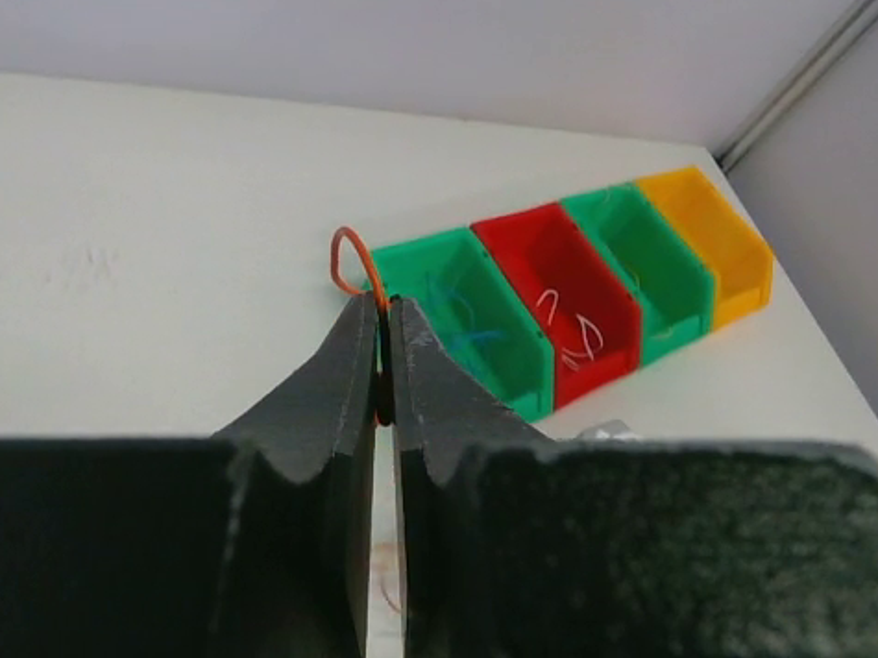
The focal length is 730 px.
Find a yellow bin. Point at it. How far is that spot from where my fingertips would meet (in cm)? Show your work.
Where the fingertips would meet: pixel (385, 311), depth ≈ 14.9 cm
Yellow bin: pixel (690, 202), depth ≈ 87.0 cm
Forward = object depth − fingertip depth = 87.0 − 14.9 = 72.1 cm
Right of the fingertips ≈ 35.9 cm
Down from the fingertips ≈ -4.8 cm
Total distance = √(forward² + right² + down²) = √(72.1² + 35.9² + (-4.8)²) = 80.7 cm
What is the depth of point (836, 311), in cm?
92.0
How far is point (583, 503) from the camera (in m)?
0.032
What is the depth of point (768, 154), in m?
1.019
